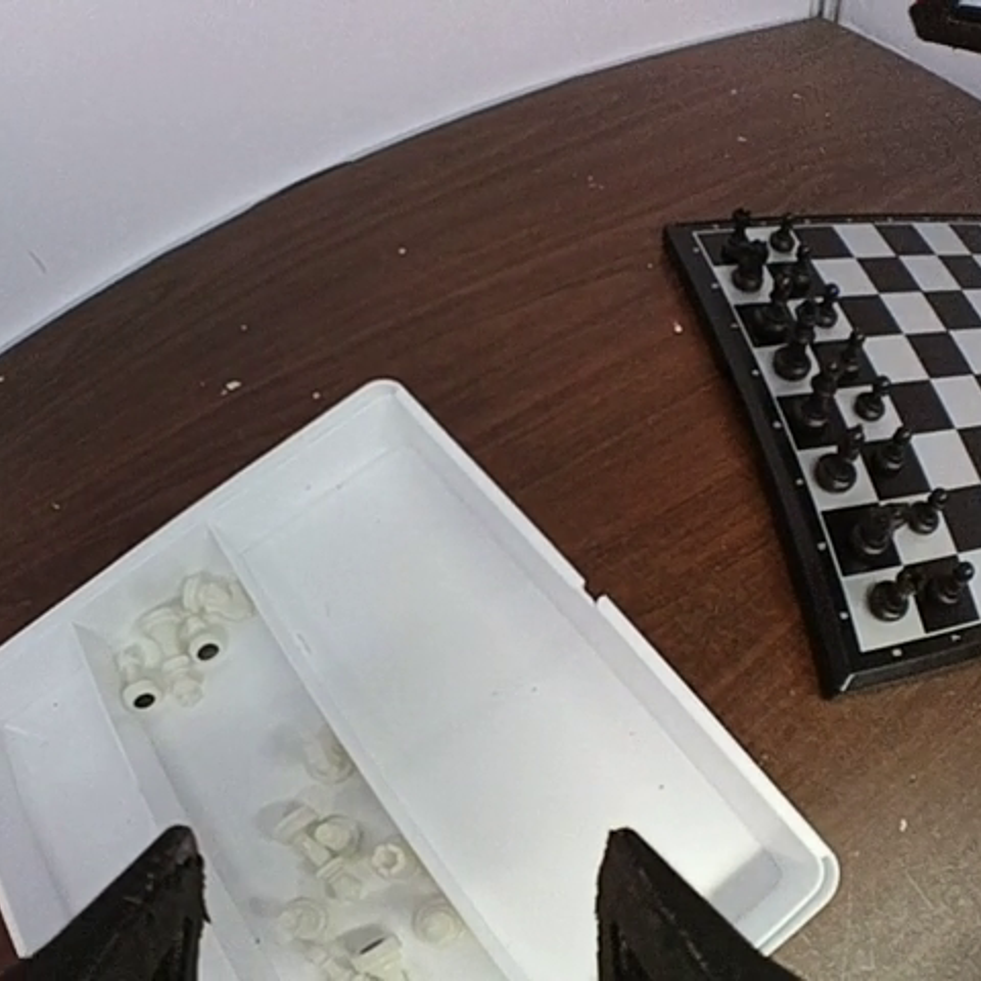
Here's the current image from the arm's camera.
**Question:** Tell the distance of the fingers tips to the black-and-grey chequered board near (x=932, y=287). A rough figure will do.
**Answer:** Approx. 16 inches.

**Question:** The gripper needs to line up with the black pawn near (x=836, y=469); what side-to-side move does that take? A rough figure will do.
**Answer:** Right 7 inches.

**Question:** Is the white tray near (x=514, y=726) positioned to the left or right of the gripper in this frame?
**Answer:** Right.

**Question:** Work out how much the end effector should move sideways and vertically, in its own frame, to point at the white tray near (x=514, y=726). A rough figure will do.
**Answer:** Right 2 inches, down 4 inches.

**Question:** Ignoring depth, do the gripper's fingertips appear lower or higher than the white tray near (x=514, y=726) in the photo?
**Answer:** Lower.

